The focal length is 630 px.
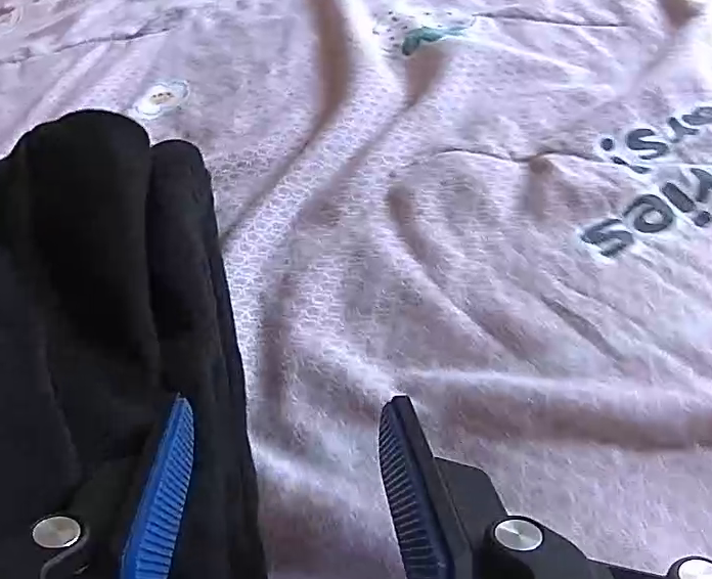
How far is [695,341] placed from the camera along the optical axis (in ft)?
0.488

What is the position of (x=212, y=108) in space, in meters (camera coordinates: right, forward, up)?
(-0.065, 0.274, 0.083)

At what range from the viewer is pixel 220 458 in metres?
0.132

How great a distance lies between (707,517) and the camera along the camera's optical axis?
11.7cm

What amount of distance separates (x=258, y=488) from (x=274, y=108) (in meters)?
0.174

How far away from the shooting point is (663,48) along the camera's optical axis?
10.01 inches

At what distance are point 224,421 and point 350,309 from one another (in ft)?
0.186

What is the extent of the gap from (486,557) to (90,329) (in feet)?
0.358

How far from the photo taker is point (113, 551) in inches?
2.88

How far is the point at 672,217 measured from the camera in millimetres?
184

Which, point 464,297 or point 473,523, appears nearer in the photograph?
point 473,523

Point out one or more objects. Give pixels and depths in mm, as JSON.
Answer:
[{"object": "bed", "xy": [597, 79], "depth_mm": 243}]

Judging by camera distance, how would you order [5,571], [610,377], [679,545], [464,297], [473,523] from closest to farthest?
[5,571]
[473,523]
[679,545]
[610,377]
[464,297]

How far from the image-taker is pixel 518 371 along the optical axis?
154mm

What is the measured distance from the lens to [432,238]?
197 millimetres

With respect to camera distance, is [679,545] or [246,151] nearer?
[679,545]

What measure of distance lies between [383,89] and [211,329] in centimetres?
14.6

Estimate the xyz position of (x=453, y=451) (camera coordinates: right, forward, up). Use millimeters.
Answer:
(23, 144, -38)
